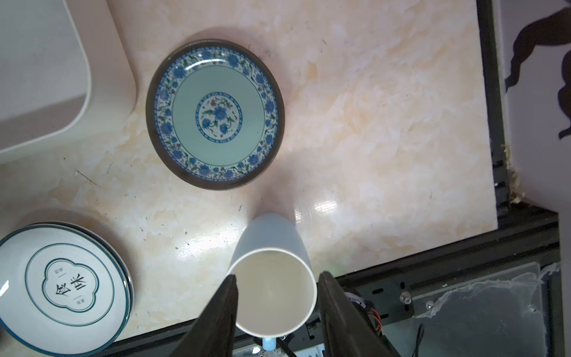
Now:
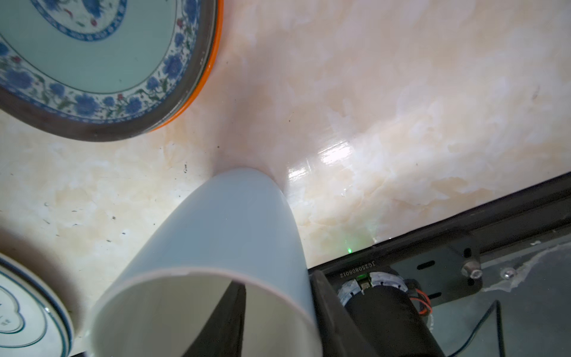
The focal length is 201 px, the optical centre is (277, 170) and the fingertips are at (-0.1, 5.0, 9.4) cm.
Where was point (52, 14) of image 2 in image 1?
[203, 130]
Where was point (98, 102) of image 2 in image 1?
[210, 169]
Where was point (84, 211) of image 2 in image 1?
[169, 226]
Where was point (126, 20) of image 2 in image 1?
[237, 137]
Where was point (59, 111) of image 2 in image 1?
[191, 171]
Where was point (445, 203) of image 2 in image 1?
[388, 251]
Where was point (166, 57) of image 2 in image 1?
[250, 155]
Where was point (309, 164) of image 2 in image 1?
[311, 216]
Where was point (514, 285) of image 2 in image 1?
[433, 313]
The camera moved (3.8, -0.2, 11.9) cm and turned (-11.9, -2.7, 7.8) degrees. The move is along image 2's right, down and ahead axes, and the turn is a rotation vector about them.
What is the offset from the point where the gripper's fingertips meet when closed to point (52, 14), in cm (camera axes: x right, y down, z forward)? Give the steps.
Match in image 1: (203, 130)
Lens distortion: small
With the camera's turn undone = (203, 130) rotated by (11.9, 2.7, -7.8) degrees = (202, 96)
Disparity in x = 202 - 52 = 150 px
Pixels from centre = 202 - 277 = -75 px
Depth = (focal length * move right - pixels from centre * move ahead) / disparity = (201 * 3.8 - (-75) * 11.9) / 150 = (763.8 - (-892.5)) / 150 = 1656.3 / 150 = 11.0 cm
Right of the camera: about -12.5 cm
Down from the camera: about -8.0 cm
From the fingertips = (right, down, depth) - fingertips = (-12.5, -8.0, 11.0) - (-0.1, 5.0, 9.4) = (-12.4, -13.0, 1.6) cm
Between the fingers? no
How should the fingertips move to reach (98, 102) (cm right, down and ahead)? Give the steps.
Match in image 1: (210, 169)
Lens distortion: small
With the camera's turn undone = (210, 169) rotated by (11.9, 2.7, -7.8) degrees = (217, 136)
Disparity in x = 217 - 98 = 119 px
Pixels from centre = 217 - 277 = -60 px
Depth = (focal length * move right - pixels from centre * move ahead) / disparity = (201 * 3.8 - (-60) * 11.9) / 119 = (763.8 - (-714)) / 119 = 1477.8 / 119 = 12.4 cm
Right of the camera: about -11.1 cm
Down from the camera: about -3.9 cm
From the fingertips = (right, down, depth) - fingertips = (-11.1, -3.9, 12.4) - (-0.1, 5.0, 9.4) = (-11.0, -8.9, 3.0) cm
Between the fingers? no
